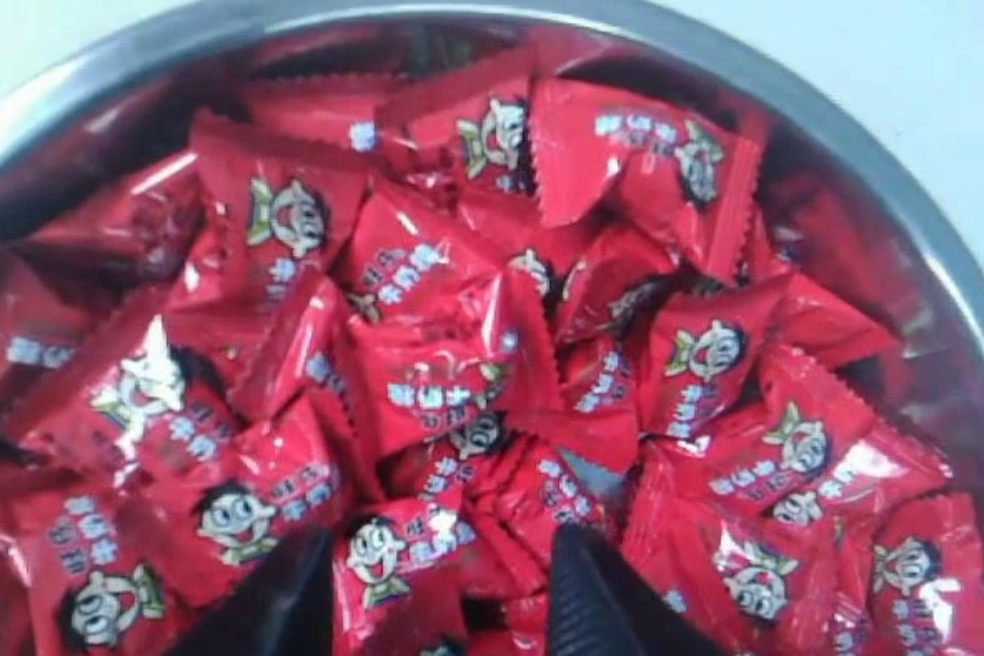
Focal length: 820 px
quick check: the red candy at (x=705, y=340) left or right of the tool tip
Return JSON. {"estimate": "right"}
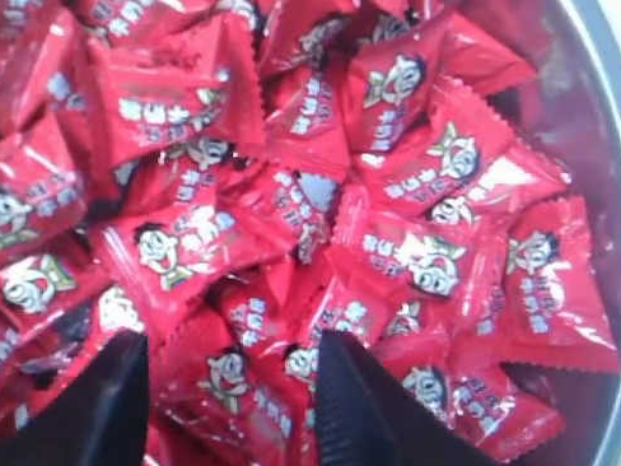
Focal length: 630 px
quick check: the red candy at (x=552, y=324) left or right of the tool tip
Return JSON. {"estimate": "right"}
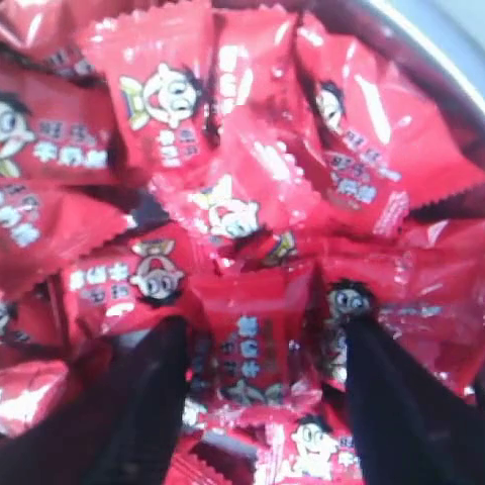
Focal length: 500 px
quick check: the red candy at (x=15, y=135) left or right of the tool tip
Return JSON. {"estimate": "left"}
